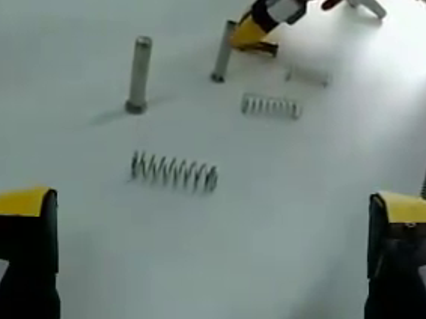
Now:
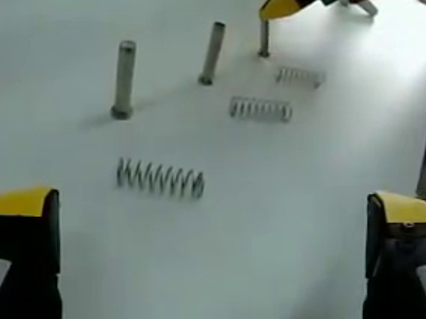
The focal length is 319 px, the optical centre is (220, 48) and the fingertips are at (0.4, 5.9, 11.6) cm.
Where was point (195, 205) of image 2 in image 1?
[206, 200]
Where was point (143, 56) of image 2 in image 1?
[158, 52]
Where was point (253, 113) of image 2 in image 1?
[264, 110]
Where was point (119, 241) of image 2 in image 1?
[131, 234]
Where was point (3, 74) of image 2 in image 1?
[15, 70]
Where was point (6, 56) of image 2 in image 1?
[18, 52]
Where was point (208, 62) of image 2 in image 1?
[220, 59]
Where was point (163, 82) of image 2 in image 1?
[175, 78]
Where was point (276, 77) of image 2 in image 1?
[285, 76]
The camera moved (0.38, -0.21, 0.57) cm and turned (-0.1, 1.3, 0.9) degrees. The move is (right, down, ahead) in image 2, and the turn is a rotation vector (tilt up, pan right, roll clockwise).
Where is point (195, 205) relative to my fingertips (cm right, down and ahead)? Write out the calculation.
Same point in image 1: (206, 200)
Lens distortion: too large to triangulate
Estimated depth ≈ 16.9 cm
Right of the camera ≈ -1.4 cm
Down from the camera ≈ 9.2 cm
Offset = (right, down, depth) - fingertips = (-1.4, 9.2, 16.9) - (0.4, 5.9, 11.6) = (-1.8, 3.3, 5.3) cm
If I closed now, would that point be between the fingertips? no
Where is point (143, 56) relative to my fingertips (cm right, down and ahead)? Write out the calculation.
Same point in image 1: (158, 52)
Lens distortion: small
Without the rotation = (158, 52) rotated by (0.1, -1.3, -0.9) degrees = (151, 52)
Parallax in x = 151 - 143 = 8 px, too small to triangulate
Estimated depth ≈ 32.2 cm
Right of the camera = (x - centre x) · depth / focal length = (143 - 220) · 32.2 / 319 = -7.8 cm
Down from the camera = (y - centre y) · depth / focal length = (56 - 48) · 32.2 / 319 = 0.8 cm
Offset = (right, down, depth) - fingertips = (-7.8, 0.8, 32.2) - (0.4, 5.9, 11.6) = (-8.2, -5.1, 20.6) cm
If I closed now, would that point be between the fingertips? no
